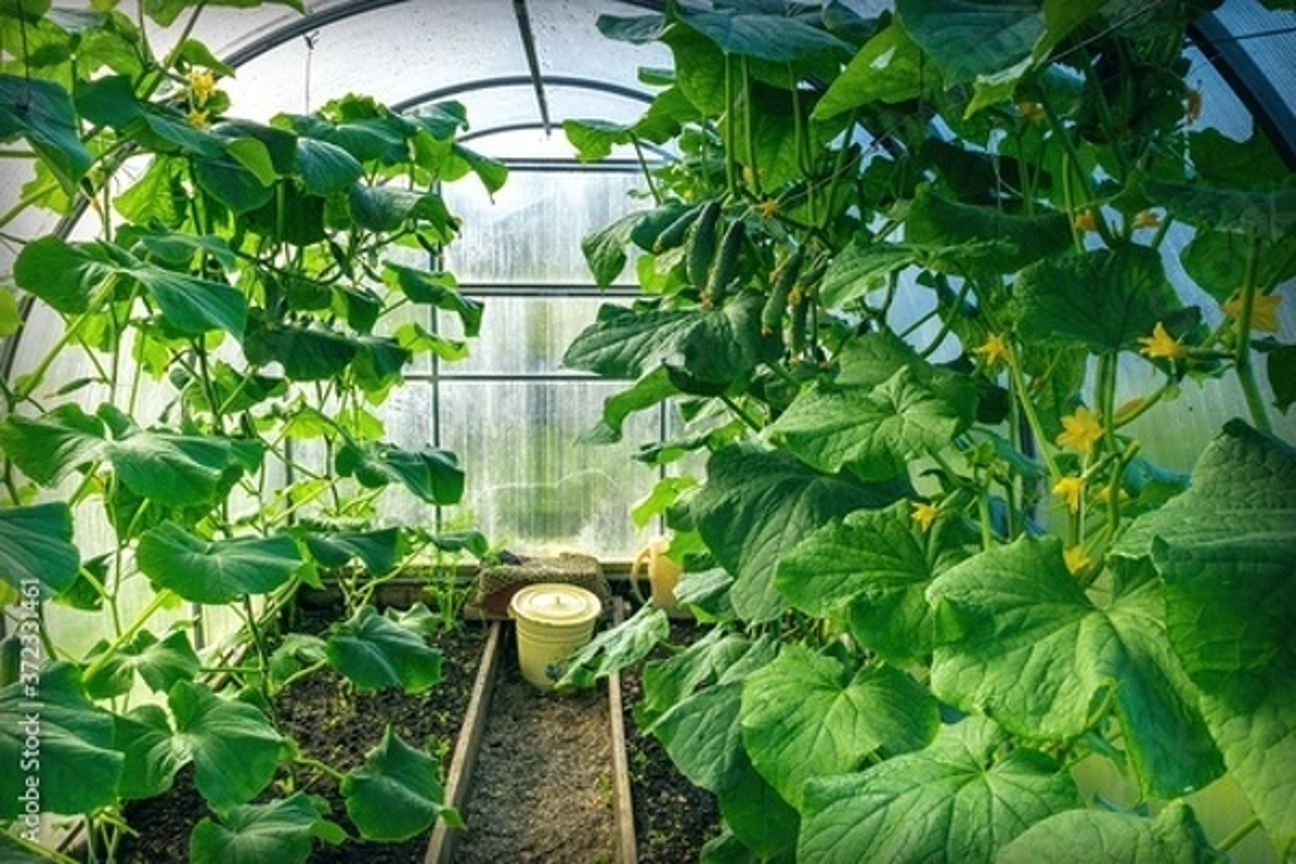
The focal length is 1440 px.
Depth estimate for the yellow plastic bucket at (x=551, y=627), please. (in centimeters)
333.4 cm.
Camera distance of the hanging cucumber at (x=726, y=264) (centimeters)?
160.3 cm.
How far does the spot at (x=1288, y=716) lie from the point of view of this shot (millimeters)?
1002 mm.
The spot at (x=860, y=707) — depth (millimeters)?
1395 mm.
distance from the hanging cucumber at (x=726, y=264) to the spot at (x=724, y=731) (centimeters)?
55.2 cm.
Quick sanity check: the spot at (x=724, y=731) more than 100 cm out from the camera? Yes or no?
Yes.
